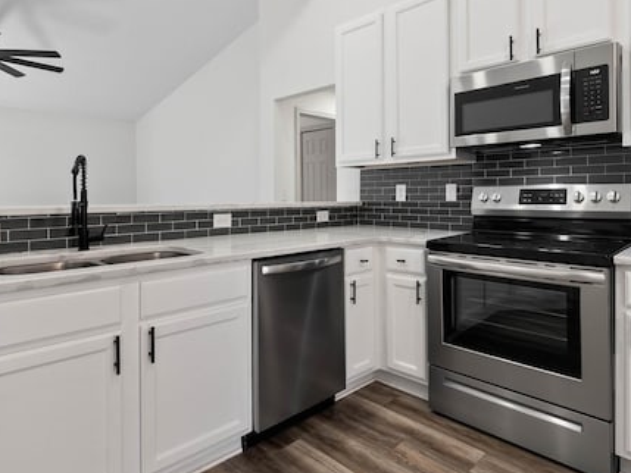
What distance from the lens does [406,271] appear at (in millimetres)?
2433

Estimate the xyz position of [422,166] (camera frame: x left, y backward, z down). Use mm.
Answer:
(-739, -3022, -496)

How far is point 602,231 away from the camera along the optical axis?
7.45 ft

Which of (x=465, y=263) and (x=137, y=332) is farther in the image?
(x=465, y=263)

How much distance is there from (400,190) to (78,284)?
2.36 meters

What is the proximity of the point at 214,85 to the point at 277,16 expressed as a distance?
5.99 feet

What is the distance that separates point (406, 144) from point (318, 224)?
0.85 m

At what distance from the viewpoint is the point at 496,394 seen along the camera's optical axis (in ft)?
6.93

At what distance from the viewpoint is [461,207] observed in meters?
2.86

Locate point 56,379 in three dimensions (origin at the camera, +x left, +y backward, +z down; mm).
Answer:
(818, -1300, 450)

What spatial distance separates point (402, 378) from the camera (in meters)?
2.59

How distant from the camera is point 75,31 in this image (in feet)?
14.3

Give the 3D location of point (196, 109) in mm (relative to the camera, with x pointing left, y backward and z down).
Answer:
(1751, -5956, -1863)

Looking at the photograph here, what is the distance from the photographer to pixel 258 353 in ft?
6.31

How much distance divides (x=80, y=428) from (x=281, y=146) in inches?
130

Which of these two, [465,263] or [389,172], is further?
[389,172]

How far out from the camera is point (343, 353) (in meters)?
2.36

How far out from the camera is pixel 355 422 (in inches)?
88.0

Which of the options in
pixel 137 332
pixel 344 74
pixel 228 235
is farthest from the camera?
pixel 344 74

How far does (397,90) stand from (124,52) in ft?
13.1

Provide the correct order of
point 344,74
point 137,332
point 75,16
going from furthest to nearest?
point 75,16 > point 344,74 > point 137,332

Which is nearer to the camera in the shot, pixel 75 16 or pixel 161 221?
pixel 161 221

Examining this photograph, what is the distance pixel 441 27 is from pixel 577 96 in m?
0.86
